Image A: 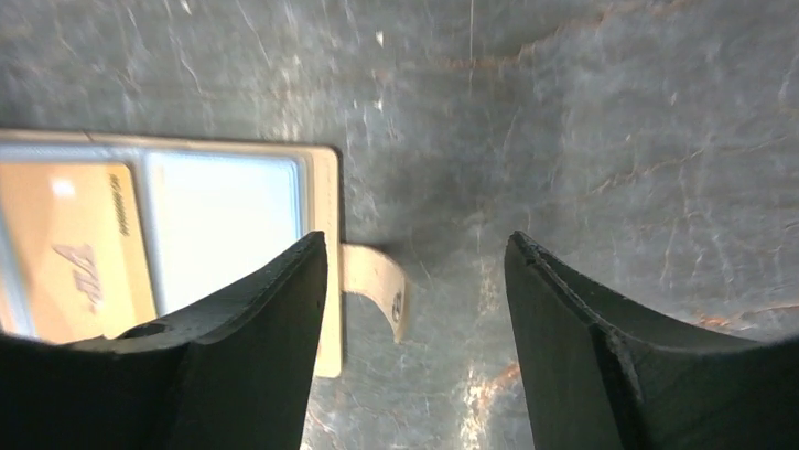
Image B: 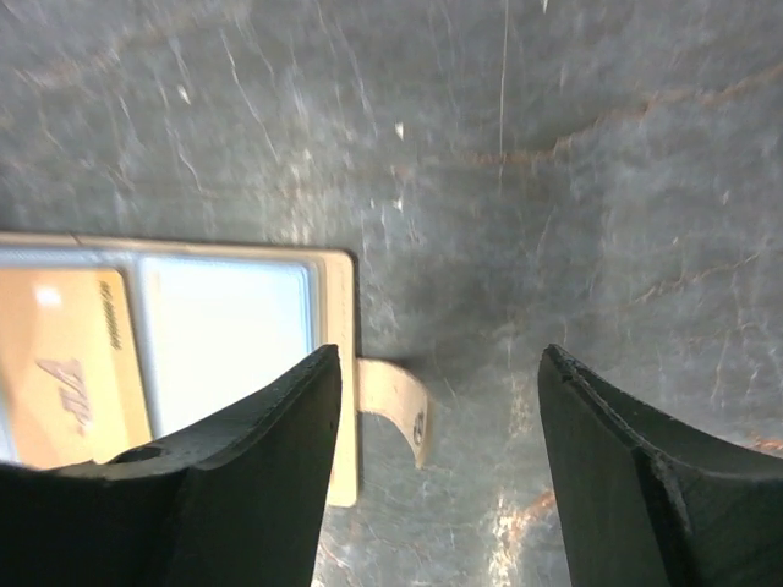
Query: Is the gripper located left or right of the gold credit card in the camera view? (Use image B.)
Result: right
